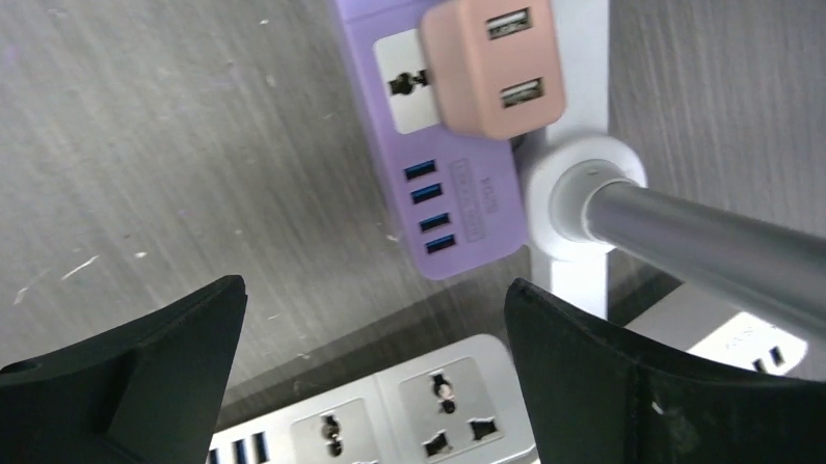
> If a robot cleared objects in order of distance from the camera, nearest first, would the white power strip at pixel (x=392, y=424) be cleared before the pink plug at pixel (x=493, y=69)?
no
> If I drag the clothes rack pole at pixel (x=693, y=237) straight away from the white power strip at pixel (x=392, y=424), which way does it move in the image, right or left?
right
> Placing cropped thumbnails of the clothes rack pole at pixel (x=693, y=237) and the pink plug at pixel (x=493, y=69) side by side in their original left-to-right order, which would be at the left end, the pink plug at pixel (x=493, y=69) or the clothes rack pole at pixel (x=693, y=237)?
the pink plug
